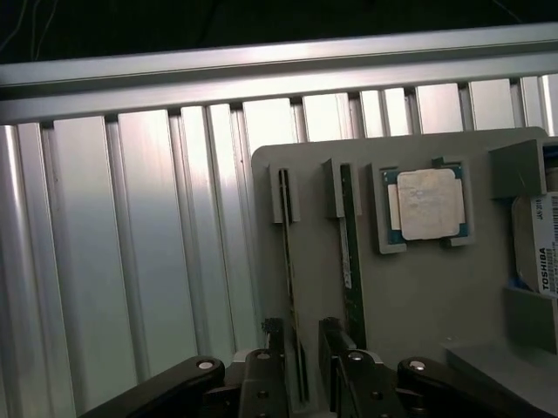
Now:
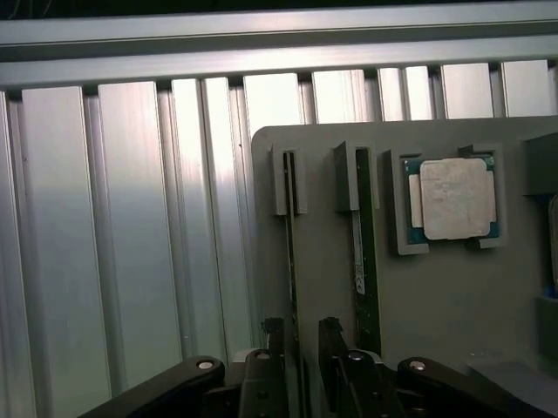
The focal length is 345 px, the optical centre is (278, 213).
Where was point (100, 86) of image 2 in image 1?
[119, 115]
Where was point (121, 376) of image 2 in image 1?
[144, 366]
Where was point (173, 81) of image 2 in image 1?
[182, 108]
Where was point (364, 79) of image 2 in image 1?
[349, 100]
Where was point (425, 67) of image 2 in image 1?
[401, 88]
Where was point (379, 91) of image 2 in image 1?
[362, 110]
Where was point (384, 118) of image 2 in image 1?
[367, 134]
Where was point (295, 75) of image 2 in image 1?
[287, 99]
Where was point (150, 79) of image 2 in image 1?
[162, 108]
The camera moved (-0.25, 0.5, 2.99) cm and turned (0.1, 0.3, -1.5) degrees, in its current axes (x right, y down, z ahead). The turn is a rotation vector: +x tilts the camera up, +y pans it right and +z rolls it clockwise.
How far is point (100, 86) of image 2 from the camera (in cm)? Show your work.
Same point in image 1: (119, 115)
Lens distortion: small
Corrected for the turn = (119, 115) rotated by (-0.1, -0.3, 1.5) degrees = (120, 111)
Disparity in y = 111 - 86 = 25 px
Pixels from centre = 111 - 213 = -102 px
Depth = (focal length × move down - pixels from centre × move ahead) / disparity = (345 × 0.5 - (-102) × 2.99) / 25 = (172.5 - (-304.98)) / 25 = 477.48 / 25 = 19.1 cm
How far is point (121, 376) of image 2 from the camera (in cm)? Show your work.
Same point in image 1: (144, 366)
Lens distortion: small
Corrected for the turn = (144, 366) rotated by (-0.1, -0.3, 1.5) degrees = (138, 363)
Disparity in x = 138 - 121 = 17 px
Pixels from centre = 138 - 278 = -140 px
Depth = (focal length × move right - pixels from centre × move ahead) / disparity = (345 × (-0.25) - (-140) × 2.99) / 17 = (-86.25 - (-418.6)) / 17 = 332.35 / 17 = 19.6 cm
